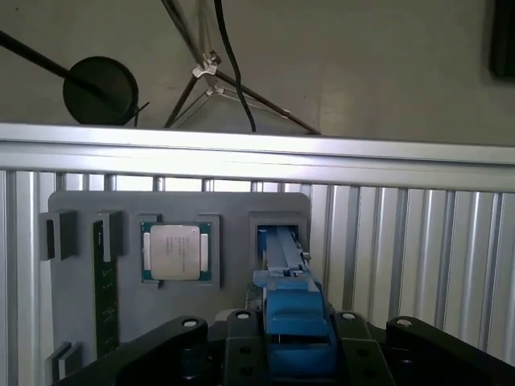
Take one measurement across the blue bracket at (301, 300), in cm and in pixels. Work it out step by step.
Actual span ≈ 2.1 cm
Endpoints: (265, 307), (323, 297)
Apparent span = √((323 - 265)² + (307 - 297)²) = 59 px
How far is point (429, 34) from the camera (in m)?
1.068
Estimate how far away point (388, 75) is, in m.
1.059
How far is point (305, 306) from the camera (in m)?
0.112
